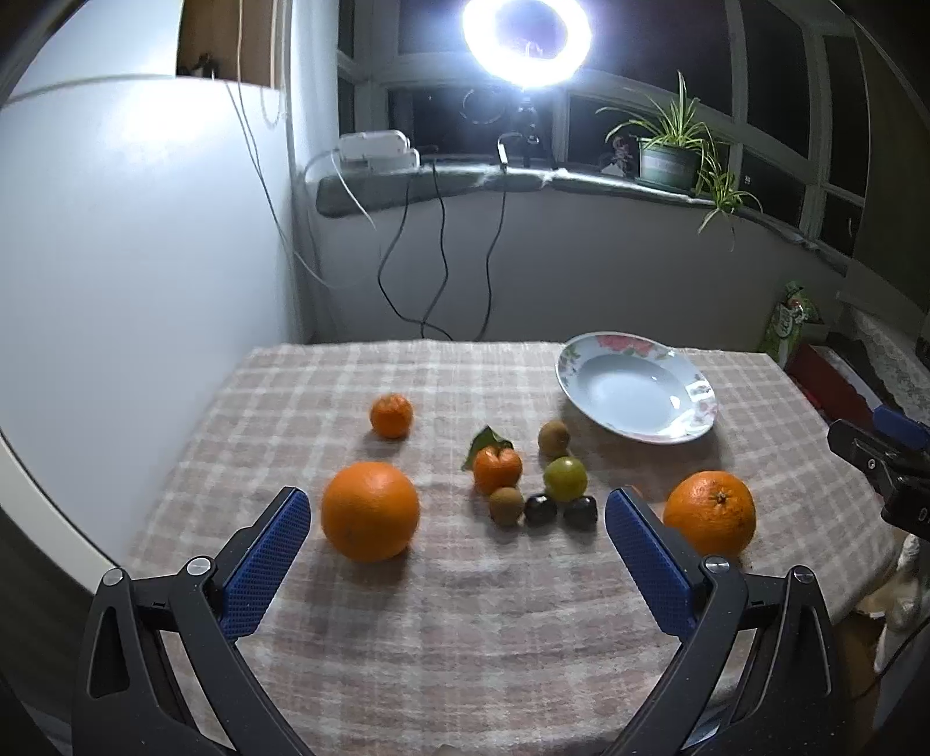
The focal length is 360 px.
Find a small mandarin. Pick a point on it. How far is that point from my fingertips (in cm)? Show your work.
Where the fingertips would meet: pixel (458, 479), depth ≈ 13.1 cm
Small mandarin: pixel (392, 414), depth ≈ 30.5 cm
Ahead = object depth - fingertip depth = 30.5 - 13.1 = 17.4 cm
Right of the fingertips ≈ -5.7 cm
Down from the fingertips ≈ -1.0 cm
Distance = sqrt(ahead^2 + right^2 + down^2) = sqrt(17.4^2 + (-5.7)^2 + (-1.0)^2) = 18.3 cm
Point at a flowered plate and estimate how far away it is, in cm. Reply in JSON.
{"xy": [636, 388], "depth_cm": 36.0}
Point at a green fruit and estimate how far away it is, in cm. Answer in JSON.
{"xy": [565, 477], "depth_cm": 24.9}
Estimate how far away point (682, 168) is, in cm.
55.1
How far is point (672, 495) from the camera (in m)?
0.221
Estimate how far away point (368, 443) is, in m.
0.311
